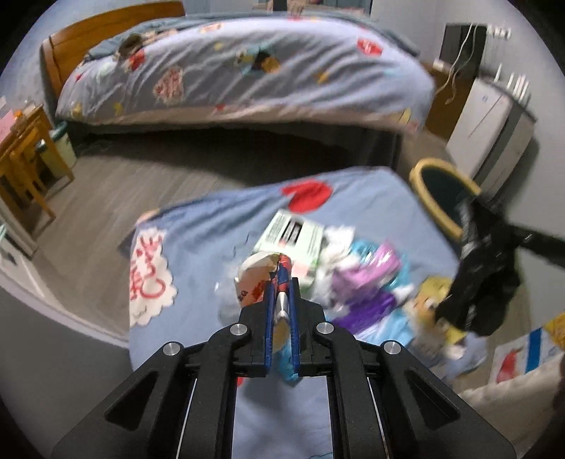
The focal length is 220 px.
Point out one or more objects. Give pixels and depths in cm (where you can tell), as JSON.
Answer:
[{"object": "cushion", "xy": [212, 226], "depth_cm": 30.8}, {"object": "red-and-white paper cup", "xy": [260, 282]}, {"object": "medicine box", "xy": [293, 237], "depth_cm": 27.1}]

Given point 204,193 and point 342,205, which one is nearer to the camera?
point 342,205

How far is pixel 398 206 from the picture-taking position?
0.36 metres

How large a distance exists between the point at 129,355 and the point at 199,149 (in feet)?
2.72

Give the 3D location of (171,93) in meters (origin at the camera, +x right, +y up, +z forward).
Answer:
(-0.397, 0.499, 0.582)

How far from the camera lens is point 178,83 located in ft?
1.83

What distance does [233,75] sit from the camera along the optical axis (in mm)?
517

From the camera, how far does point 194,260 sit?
0.28 metres

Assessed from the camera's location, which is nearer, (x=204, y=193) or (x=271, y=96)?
(x=271, y=96)

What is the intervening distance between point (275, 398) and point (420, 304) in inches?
9.27

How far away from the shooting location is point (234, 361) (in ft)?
0.21

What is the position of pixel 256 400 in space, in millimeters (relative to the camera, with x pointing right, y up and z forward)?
(-29, -184, 185)

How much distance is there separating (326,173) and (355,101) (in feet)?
1.17

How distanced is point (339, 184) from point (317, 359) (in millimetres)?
352

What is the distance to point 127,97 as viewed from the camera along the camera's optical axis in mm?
613

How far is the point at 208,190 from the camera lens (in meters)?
0.69

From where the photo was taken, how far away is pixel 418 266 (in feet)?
0.97
